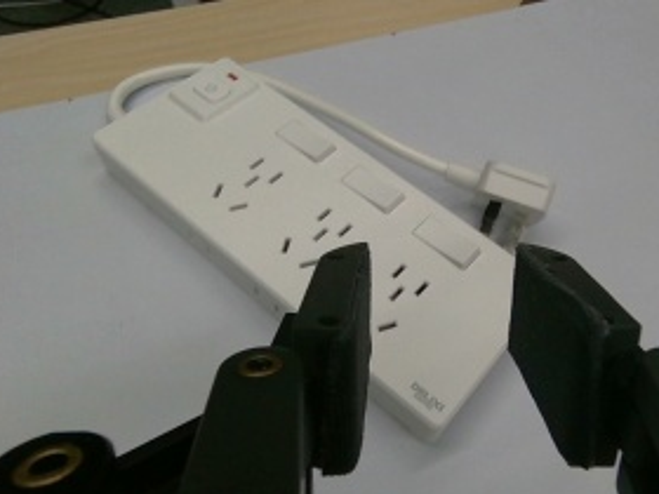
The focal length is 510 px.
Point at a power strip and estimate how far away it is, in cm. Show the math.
Position in the image: (260, 182)
Opposite edges: (256, 297), (373, 158)
Size in pixels = sqrt((373 - 256)^2 + (297 - 158)^2) = 182 px
Real size: about 8.9 cm
Depth = focal length * real size / size in pixels = 510 * 8.9 / 182 = 24.9 cm
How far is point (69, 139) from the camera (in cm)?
27.0
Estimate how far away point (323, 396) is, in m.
0.08
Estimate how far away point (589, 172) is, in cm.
29.5
